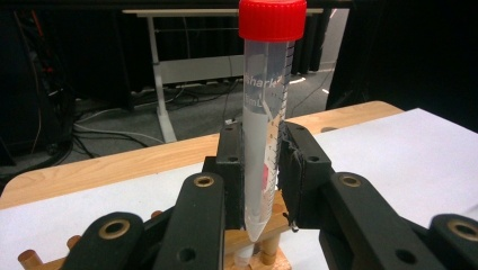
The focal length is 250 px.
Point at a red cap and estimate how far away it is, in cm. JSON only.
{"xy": [271, 18], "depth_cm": 6.2}
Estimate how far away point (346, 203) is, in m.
0.061
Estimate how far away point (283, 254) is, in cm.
23.9
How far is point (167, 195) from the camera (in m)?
0.317
